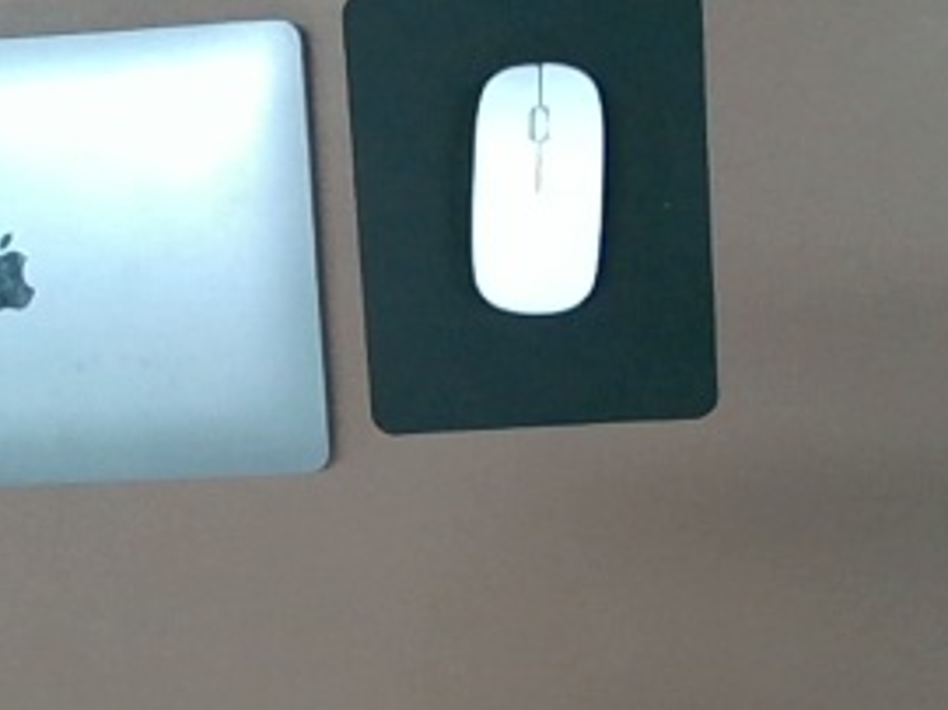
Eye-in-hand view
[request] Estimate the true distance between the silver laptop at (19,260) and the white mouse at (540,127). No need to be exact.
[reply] ~0.25 metres
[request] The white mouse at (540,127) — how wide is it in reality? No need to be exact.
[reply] ~0.06 metres
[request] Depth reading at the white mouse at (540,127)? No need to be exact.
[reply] ~0.61 metres
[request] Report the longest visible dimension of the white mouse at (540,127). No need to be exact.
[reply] ~0.11 metres
